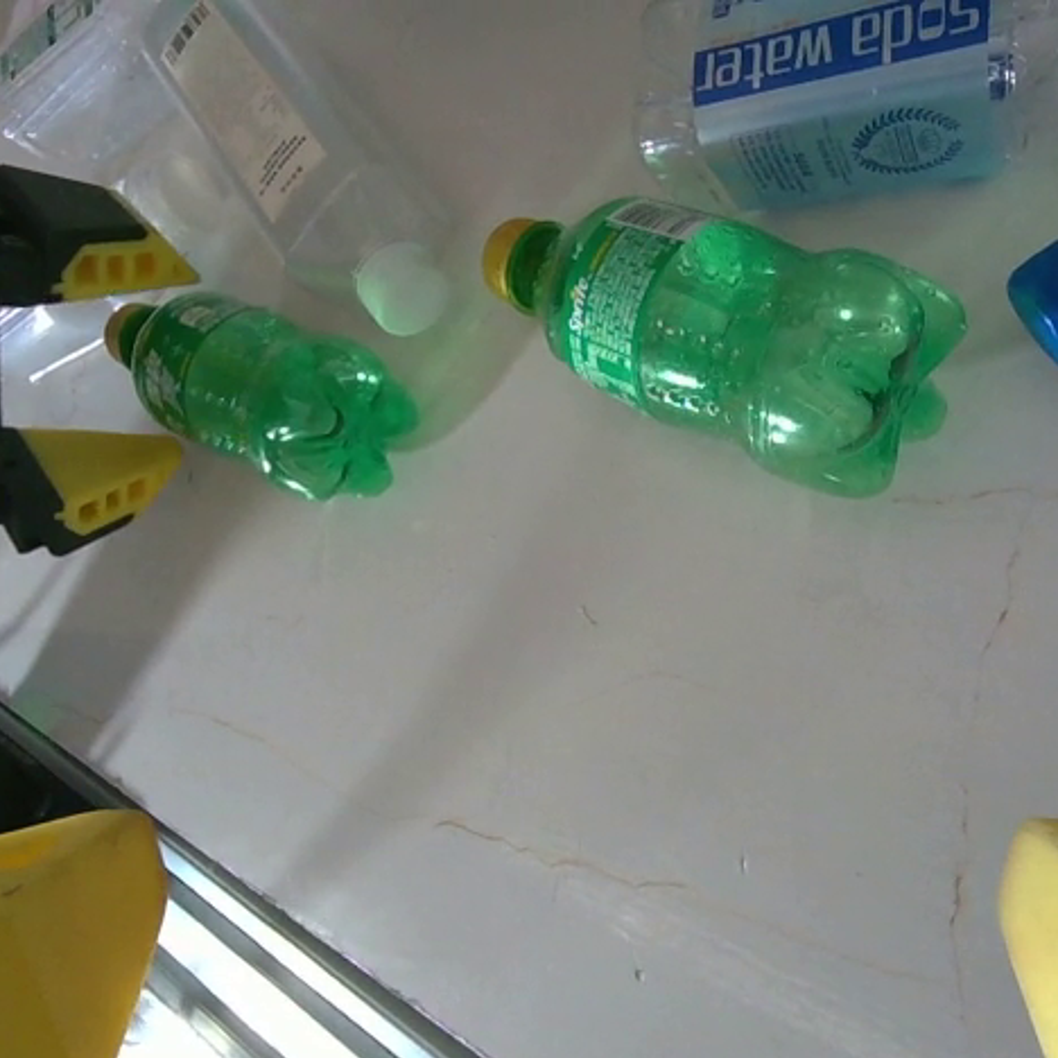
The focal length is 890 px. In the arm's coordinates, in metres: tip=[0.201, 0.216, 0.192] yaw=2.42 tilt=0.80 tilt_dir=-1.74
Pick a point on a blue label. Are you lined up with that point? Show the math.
Blue label: pixel (882, 35)
Where the gripper would land if lowered straight down: (880, 769)
Gap right in the picture ≈ 0.021 m
Gap up in the picture ≈ 0.184 m
Picture right, in the arm's axes = (cos(yaw), sin(yaw)) = (cos(2.42), sin(2.42)) = (-0.751, 0.661)
Picture up, in the arm's axes = (-sin(yaw), cos(yaw)) = (-0.661, -0.751)
Move = gap right × picture right + gap up × picture up = 0.021 × (-0.751, 0.661) + 0.184 × (-0.661, -0.751) = (-0.137, -0.124) m
Target = tip + move = (0.201, 0.216) + (-0.137, -0.124) = (0.064, 0.092) m
Distance to move = √((-0.137)² + (-0.124)²) = 0.185 m
Lined up (within 0.02 m)? 0.185 ≥ 0.02, so no
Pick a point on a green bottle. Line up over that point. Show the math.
Green bottle: pixel (747, 337)
Where the gripper would land if lowered straight down: (880, 769)
Gap right in the picture ≈ -0.016 m
Gap up in the picture ≈ 0.108 m
Picture right, in the arm's axes = (cos(yaw), sin(yaw)) = (cos(2.42), sin(2.42)) = (-0.751, 0.661)
Picture up, in the arm's axes = (-sin(yaw), cos(yaw)) = (-0.661, -0.751)
Move = gap right × picture right + gap up × picture up = -0.016 × (-0.751, 0.661) + 0.108 × (-0.661, -0.751) = (-0.059, -0.092) m
Target = tip + move = (0.201, 0.216) + (-0.059, -0.092) = (0.142, 0.124) m
Distance to move = √((-0.059)² + (-0.092)²) = 0.109 m
Lined up before moving (within 0.02 m)? 0.109 ≥ 0.02, so no
